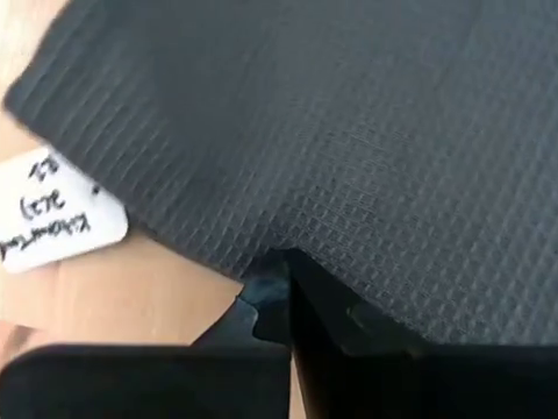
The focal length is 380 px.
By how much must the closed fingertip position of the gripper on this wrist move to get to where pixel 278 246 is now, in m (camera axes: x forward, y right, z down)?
(0.000, -0.003, -0.007)

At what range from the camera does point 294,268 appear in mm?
96

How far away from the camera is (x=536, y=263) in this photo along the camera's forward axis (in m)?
0.106

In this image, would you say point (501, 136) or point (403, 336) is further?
point (501, 136)

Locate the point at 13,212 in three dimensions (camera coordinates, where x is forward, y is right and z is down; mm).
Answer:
(115, -86, 1)

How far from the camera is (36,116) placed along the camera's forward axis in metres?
0.110

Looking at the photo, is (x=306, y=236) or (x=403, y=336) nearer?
(x=403, y=336)

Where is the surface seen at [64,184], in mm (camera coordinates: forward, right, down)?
(114, -68, -8)

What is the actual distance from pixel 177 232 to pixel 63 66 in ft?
0.205

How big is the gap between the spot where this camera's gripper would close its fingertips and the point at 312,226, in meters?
0.015

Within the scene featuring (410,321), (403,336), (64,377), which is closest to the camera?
(64,377)

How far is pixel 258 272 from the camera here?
0.091m

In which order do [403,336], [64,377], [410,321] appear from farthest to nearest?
[410,321] > [403,336] > [64,377]

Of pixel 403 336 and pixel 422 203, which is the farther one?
pixel 422 203

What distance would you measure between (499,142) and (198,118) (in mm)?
88

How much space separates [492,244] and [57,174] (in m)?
0.131

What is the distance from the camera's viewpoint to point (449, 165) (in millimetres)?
111

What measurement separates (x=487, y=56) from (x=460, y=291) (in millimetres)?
67

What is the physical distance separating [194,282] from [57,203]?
0.051 metres

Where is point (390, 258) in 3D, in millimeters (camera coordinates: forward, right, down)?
(108, 31, 14)

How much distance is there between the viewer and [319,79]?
115 millimetres

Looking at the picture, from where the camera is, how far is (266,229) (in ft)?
0.361

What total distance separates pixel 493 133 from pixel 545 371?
90mm

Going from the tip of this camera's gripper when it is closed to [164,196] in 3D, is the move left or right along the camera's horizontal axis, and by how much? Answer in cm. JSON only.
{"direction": "left", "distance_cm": 3.7}

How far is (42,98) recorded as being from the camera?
0.110 metres

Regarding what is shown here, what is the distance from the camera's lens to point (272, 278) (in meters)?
0.087
